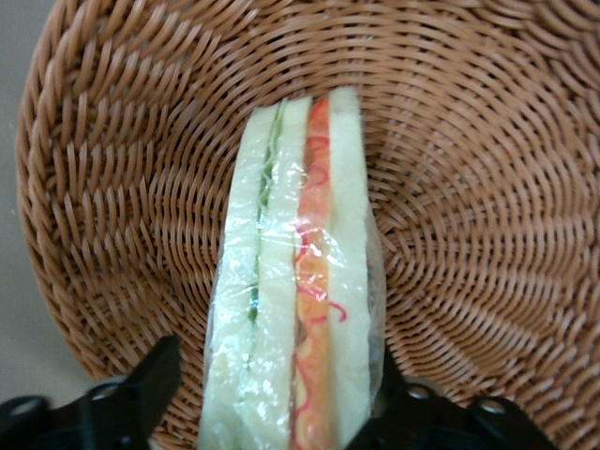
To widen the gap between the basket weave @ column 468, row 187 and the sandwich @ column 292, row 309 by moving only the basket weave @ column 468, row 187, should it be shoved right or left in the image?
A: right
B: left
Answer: A
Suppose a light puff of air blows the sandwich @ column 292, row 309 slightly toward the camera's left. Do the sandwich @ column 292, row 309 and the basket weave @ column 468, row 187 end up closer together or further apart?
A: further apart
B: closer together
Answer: A
